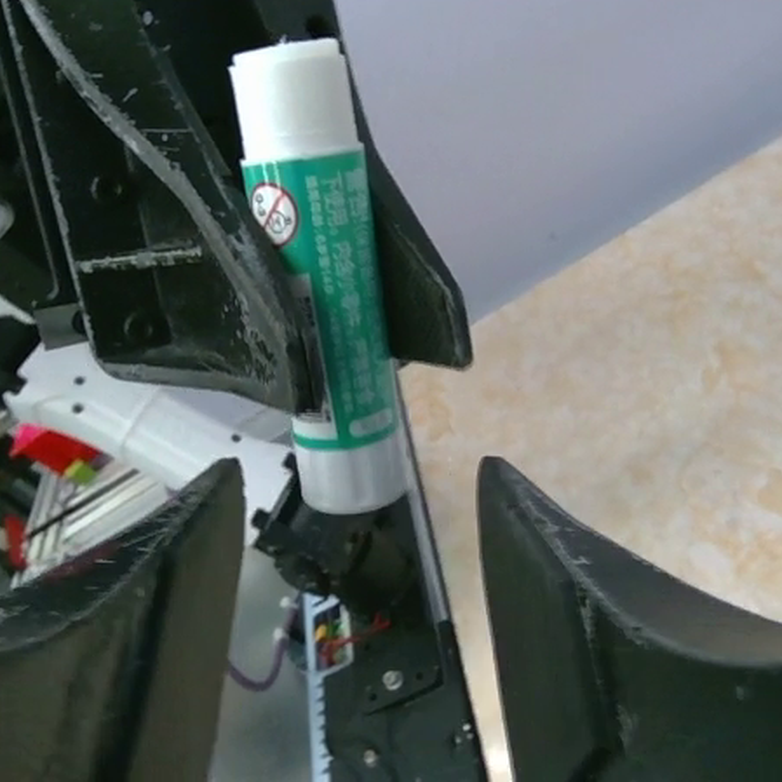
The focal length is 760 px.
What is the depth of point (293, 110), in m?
0.110
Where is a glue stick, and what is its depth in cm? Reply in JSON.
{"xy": [307, 185], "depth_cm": 11.2}
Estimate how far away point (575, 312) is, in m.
0.695
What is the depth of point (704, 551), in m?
0.486
